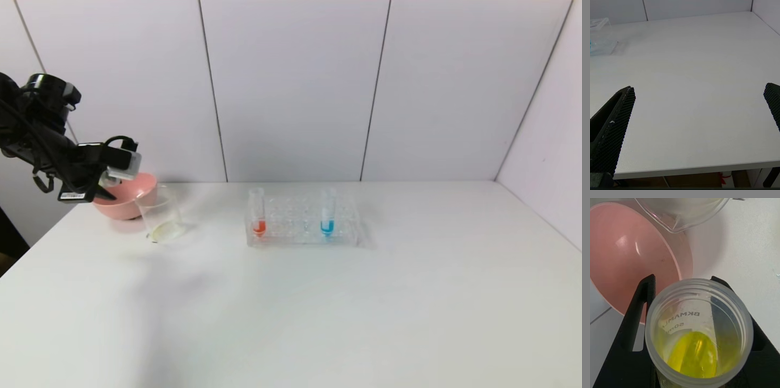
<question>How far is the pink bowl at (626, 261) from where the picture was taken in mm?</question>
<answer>304</answer>
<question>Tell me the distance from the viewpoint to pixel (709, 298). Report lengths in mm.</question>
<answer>91</answer>
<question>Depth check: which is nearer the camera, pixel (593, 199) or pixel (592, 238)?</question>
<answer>pixel (592, 238)</answer>
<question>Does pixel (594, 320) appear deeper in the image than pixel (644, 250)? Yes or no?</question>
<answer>yes</answer>
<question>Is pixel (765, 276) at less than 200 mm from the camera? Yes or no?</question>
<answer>no</answer>
